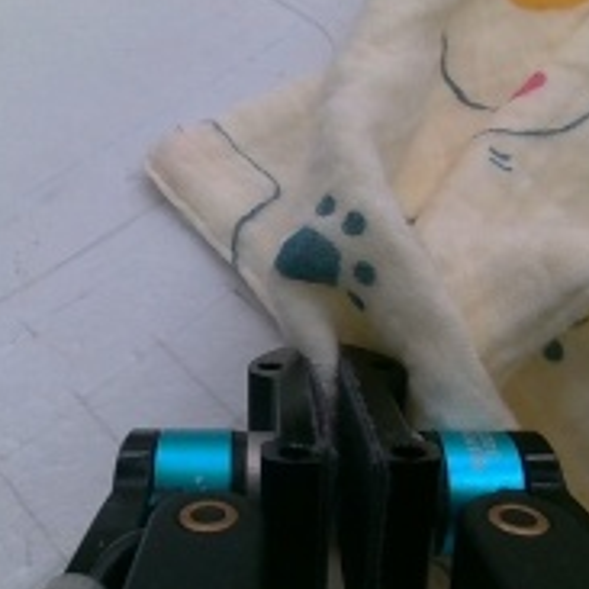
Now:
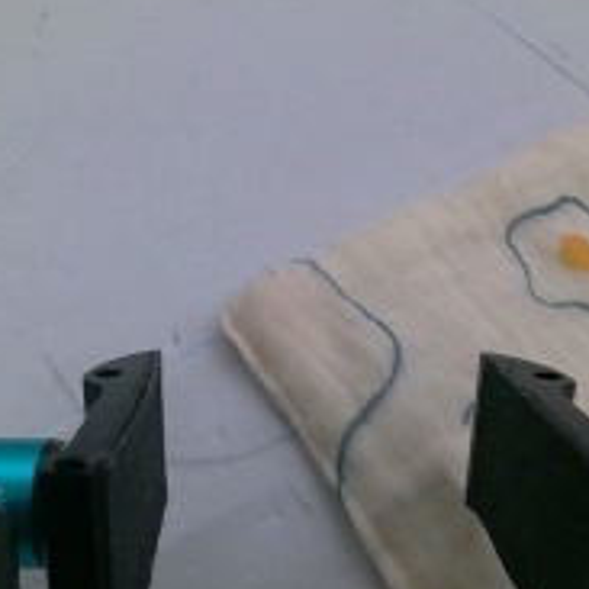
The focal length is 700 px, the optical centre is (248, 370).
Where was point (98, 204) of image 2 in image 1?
out of view
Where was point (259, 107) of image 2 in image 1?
[4, 59]
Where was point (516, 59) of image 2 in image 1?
out of view
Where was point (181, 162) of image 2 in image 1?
out of view
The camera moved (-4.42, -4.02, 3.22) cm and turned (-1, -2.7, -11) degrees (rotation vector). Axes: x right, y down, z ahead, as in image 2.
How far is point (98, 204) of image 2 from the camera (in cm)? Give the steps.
Same point in image 1: out of view, so can't triangulate
Estimated depth ≈ 14.9 cm
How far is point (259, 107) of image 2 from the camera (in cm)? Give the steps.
Same point in image 1: (4, 59)
Lens distortion: small
Corrected for the turn = (4, 59) rotated by (1, 2.7, 11) degrees = (103, 11)
Disparity in x = 103 − 259 = -156 px
Pixels from centre = 103 − 248 = -145 px
Depth = (focal length × move right − pixels from centre × move ahead) / disparity = (700 × (-4.42) − (-145) × 3.22) / (-156) = (-3094 − (-466.9)) / (-156) = -2627.1 / (-156) = 16.8 cm
